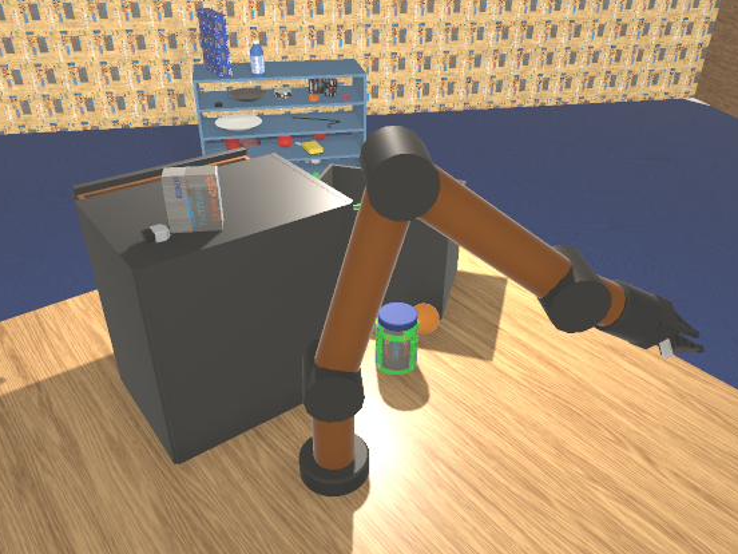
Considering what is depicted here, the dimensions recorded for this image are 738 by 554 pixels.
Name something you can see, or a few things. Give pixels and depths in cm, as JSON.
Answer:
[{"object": "jar", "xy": [396, 339], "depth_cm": 108.9}, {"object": "box", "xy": [193, 198], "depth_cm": 83.8}]

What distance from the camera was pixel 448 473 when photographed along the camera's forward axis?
0.955m

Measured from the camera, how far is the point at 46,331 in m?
1.241

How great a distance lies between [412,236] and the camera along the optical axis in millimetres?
1199

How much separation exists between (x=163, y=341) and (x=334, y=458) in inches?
11.25

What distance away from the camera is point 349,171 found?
1.383m

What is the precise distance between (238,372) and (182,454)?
0.486 ft

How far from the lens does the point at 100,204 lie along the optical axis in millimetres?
933

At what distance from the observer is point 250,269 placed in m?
0.887

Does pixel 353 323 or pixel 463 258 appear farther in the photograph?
pixel 463 258

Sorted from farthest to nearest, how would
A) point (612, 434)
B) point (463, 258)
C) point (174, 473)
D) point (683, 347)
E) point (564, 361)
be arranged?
1. point (463, 258)
2. point (564, 361)
3. point (612, 434)
4. point (174, 473)
5. point (683, 347)

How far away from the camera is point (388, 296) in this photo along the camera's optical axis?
1288 millimetres

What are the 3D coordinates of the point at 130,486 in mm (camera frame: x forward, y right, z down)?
(934, -345, 302)

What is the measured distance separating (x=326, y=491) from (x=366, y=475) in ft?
0.214

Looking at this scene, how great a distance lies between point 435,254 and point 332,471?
0.470 m

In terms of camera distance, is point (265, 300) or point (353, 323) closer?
point (353, 323)

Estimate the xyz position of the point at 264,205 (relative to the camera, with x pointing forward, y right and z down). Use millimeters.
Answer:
(936, -154, -105)

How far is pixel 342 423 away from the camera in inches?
34.33
